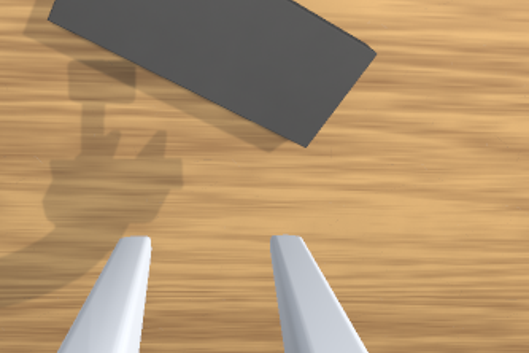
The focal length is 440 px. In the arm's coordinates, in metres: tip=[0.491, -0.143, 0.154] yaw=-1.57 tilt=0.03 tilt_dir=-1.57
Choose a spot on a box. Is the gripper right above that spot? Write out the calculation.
Box: pixel (205, 23)
Where the gripper would land: (196, 11)
Error right in the picture ≈ 0.005 m
Error up in the picture ≈ -0.007 m
Picture right, in the arm's axes = (cos(yaw), sin(yaw)) = (cos(-1.57), sin(-1.57)) = (0.001, -1.000)
Picture up, in the arm's axes = (-sin(yaw), cos(yaw)) = (1.000, 0.001)
Move = error right × picture right + error up × picture up = 0.005 × (0.001, -1.000) + (-0.007) × (1.000, 0.001) = (-0.007, -0.005) m
Target = tip + move = (0.491, -0.143) + (-0.007, -0.005) = (0.484, -0.148) m
Length of the move = √((-0.007)² + (-0.005)²) = 0.009 m
Lined up (within 0.02 m)? 0.009 < 0.02, so yes
